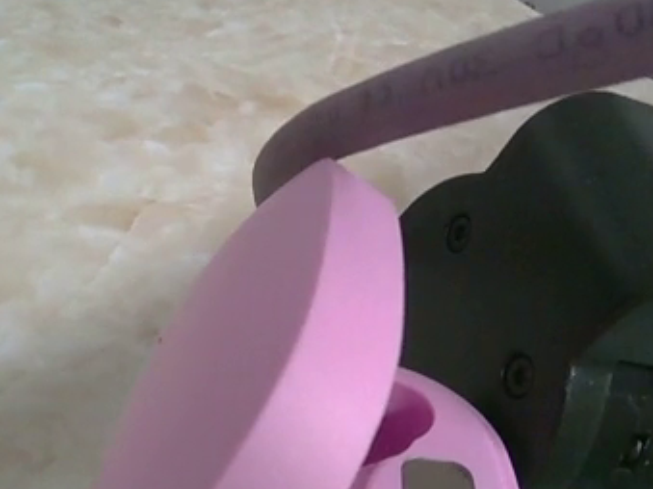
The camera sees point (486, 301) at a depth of 4.3 in.
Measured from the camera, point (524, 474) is 3.8 in away.
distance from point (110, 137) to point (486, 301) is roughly 16.2 in
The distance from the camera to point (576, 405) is 3.7 in.
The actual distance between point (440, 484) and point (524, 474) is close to 0.8 in.
